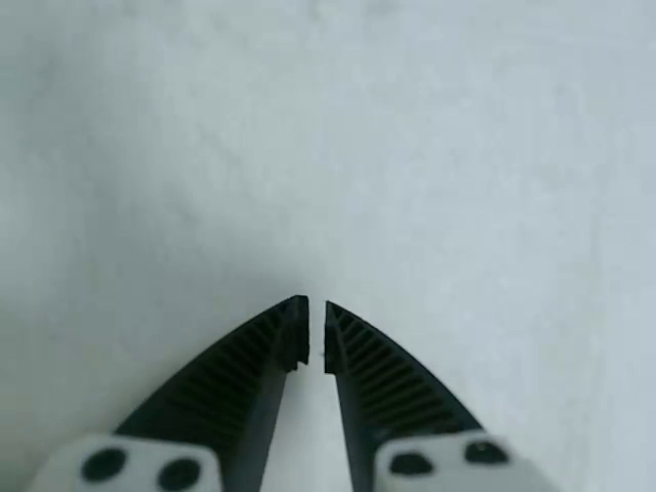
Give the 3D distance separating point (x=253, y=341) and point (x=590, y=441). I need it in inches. The direct distance between point (x=253, y=341) and point (x=590, y=441) works out to 4.2 in.
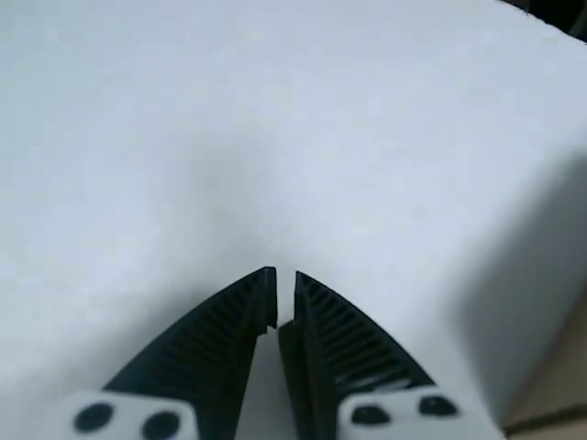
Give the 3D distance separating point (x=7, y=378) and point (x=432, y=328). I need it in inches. The direct distance between point (x=7, y=378) and point (x=432, y=328) works out to 5.2 in.
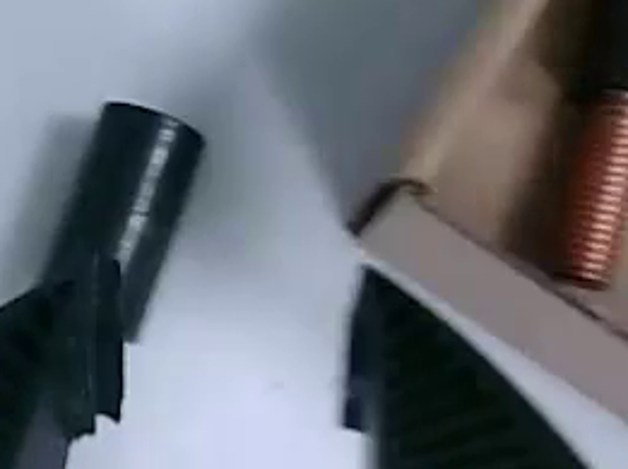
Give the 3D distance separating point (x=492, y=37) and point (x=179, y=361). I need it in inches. The direct distance between point (x=492, y=37) and point (x=179, y=361) works out to 2.9 in.
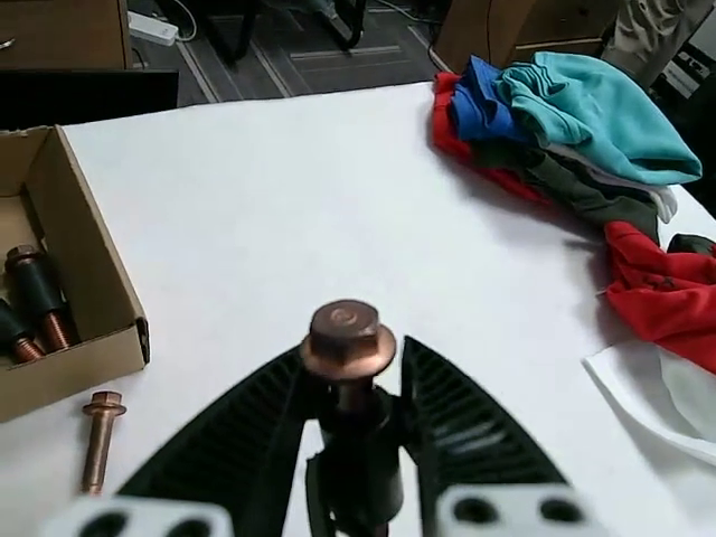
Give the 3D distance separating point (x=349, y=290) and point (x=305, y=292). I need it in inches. The direct distance between point (x=349, y=290) and point (x=305, y=292) works out to 1.3 in.
